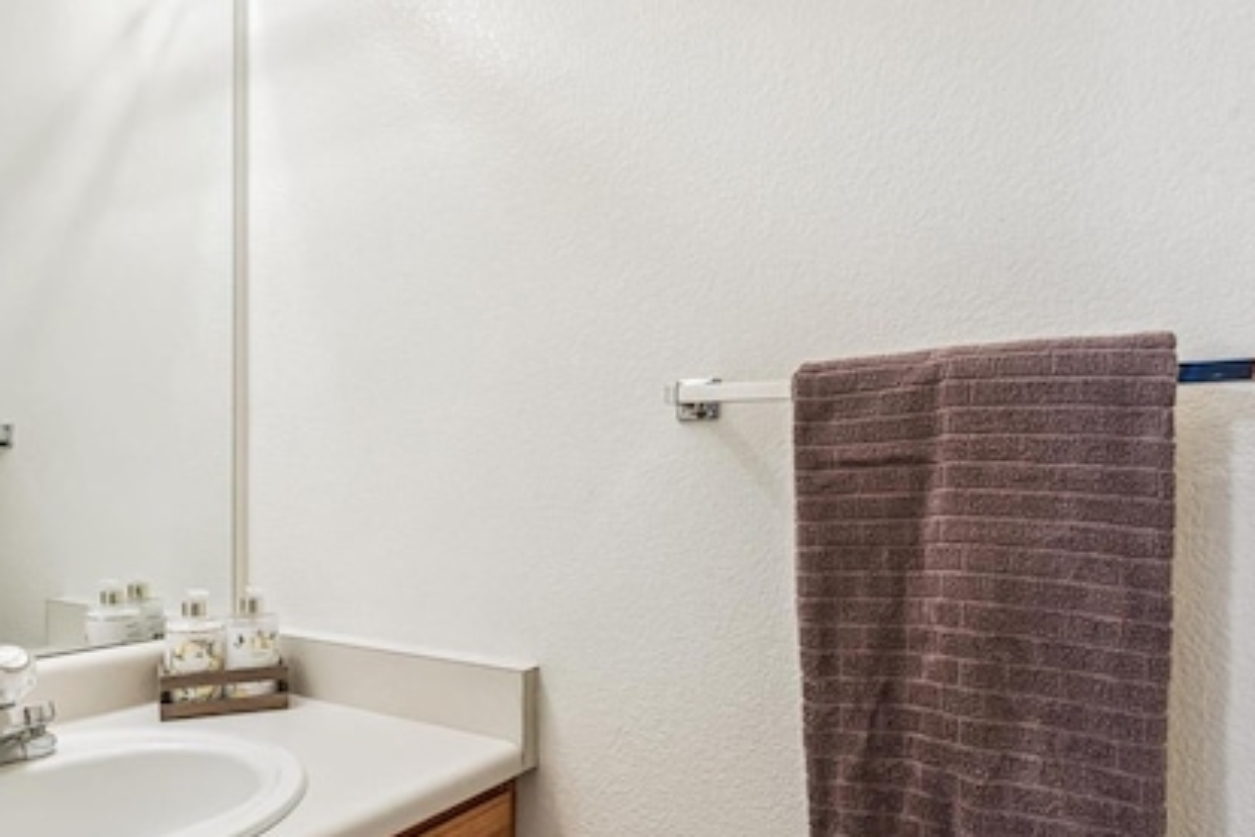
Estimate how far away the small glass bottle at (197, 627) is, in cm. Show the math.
Endpoints: (194, 589), (194, 674)
Actual size ≈ 12.3 cm
Size in the image = 674 − 589 = 85 px
Focal length ≈ 860 px
Depth = focal length × actual size ÷ size in the image = 860 × 12.3 ÷ 85 = 124.4 cm
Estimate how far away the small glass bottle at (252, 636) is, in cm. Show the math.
Endpoints: (253, 588), (252, 696)
Actual size ≈ 15.9 cm
Size in the image = √((253 − 252)² + (696 − 588)²) = 108 px
Depth = focal length × actual size ÷ size in the image = 860 × 15.9 ÷ 108 = 126.6 cm
